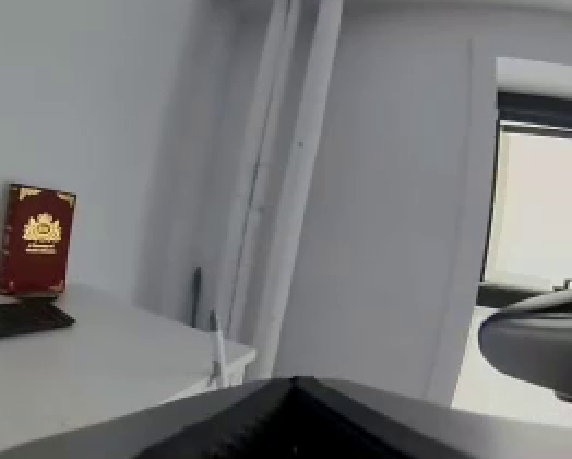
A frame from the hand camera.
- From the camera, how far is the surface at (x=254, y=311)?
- Measured from the camera, the surface at (x=254, y=311) is 1134mm away.
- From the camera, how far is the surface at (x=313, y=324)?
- Measured from the camera, the surface at (x=313, y=324) is 1231mm away.
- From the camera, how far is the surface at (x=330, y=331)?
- Measured from the camera, the surface at (x=330, y=331) is 1206mm away.
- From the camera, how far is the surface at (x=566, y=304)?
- Measured from the camera, the surface at (x=566, y=304) is 126mm away.
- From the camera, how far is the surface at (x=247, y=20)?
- Measured from the camera, the surface at (x=247, y=20) is 1396mm away.
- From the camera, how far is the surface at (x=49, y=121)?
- Measured from the camera, the surface at (x=49, y=121) is 723mm away.
